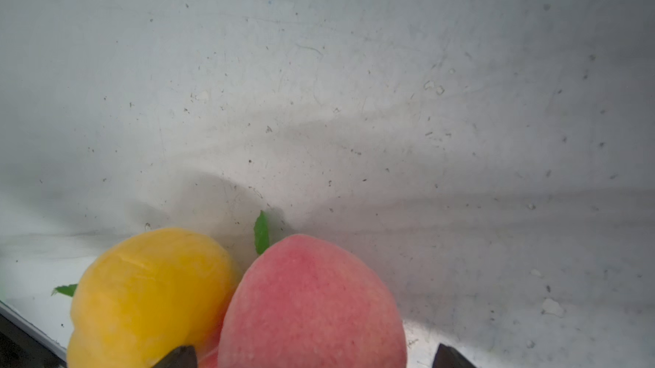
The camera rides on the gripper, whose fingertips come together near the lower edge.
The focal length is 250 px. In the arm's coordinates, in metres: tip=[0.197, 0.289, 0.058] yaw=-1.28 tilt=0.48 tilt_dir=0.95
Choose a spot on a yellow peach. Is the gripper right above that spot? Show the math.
Yellow peach: at (142, 304)
Spot straight below the gripper: (318, 360)
Error right in the image ≈ -0.064 m
Error up in the image ≈ 0.019 m
Image right, in the arm's axes = (cos(yaw), sin(yaw)) = (cos(-1.28), sin(-1.28)) = (0.287, -0.958)
Image up, in the arm's axes = (-sin(yaw), cos(yaw)) = (0.958, 0.287)
Move = error right * image right + error up * image up = -0.064 * (0.287, -0.958) + 0.019 * (0.958, 0.287) = (0.000, 0.067) m
New position = tip + move = (0.197, 0.289) + (0.000, 0.067) = (0.197, 0.356) m
Distance to move = sqrt(0.000^2 + 0.067^2) = 0.067 m
Lined up (within 0.02 m)? 0.067 >= 0.02, so no
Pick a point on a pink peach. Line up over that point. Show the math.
Pink peach: at (312, 327)
Spot straight below the gripper: (318, 360)
Error right in the image ≈ 0.003 m
Error up in the image ≈ 0.020 m
Image right, in the arm's axes = (cos(yaw), sin(yaw)) = (cos(-1.28), sin(-1.28)) = (0.287, -0.958)
Image up, in the arm's axes = (-sin(yaw), cos(yaw)) = (0.958, 0.287)
Move = error right * image right + error up * image up = 0.003 * (0.287, -0.958) + 0.020 * (0.958, 0.287) = (0.020, 0.003) m
New position = tip + move = (0.197, 0.289) + (0.020, 0.003) = (0.217, 0.292) m
Distance to move = sqrt(0.020^2 + 0.003^2) = 0.02022 m
Lined up before moving (within 0.02 m)? 0.02022 >= 0.02, so no
